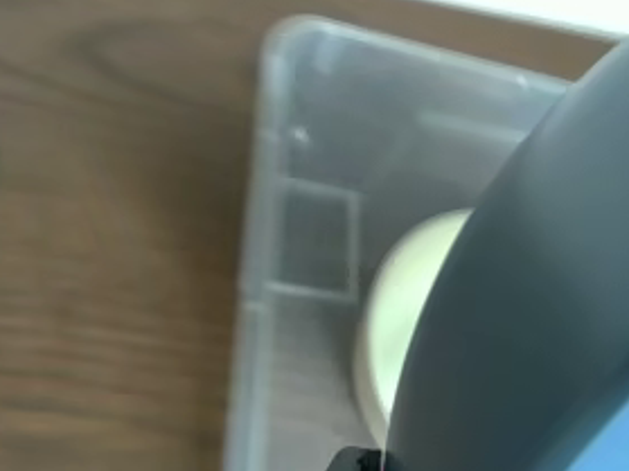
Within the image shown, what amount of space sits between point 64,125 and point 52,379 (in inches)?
6.07

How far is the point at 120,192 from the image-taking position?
1.444 feet

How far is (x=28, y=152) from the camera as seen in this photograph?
0.434 metres

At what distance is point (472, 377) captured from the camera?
0.070 metres

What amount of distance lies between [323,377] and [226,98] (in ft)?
0.643

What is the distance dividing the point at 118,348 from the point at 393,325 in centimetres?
14.9

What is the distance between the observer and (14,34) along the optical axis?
46.5 centimetres

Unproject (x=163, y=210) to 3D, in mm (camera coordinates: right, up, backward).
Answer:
(-89, 15, -443)

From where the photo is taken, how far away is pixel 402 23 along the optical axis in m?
0.571

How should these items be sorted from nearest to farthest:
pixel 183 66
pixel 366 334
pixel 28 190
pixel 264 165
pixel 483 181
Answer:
pixel 264 165 → pixel 366 334 → pixel 28 190 → pixel 483 181 → pixel 183 66

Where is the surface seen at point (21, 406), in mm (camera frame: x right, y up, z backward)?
(-144, -85, -374)

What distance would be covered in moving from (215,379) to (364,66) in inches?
7.35

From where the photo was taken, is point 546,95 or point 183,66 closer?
point 546,95

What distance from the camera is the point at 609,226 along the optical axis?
0.061 meters

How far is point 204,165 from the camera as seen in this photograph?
0.464 m

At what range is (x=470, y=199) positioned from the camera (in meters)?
0.477

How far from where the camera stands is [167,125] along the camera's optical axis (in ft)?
1.539

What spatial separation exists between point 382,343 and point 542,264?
0.295 m

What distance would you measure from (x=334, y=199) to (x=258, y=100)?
0.088 m

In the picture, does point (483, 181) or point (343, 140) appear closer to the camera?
point (343, 140)

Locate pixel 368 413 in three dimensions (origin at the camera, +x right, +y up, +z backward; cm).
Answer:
(3.1, -9.8, -40.6)

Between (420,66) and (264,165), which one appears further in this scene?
(420,66)

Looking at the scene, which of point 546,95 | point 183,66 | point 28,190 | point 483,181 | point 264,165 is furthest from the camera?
point 183,66
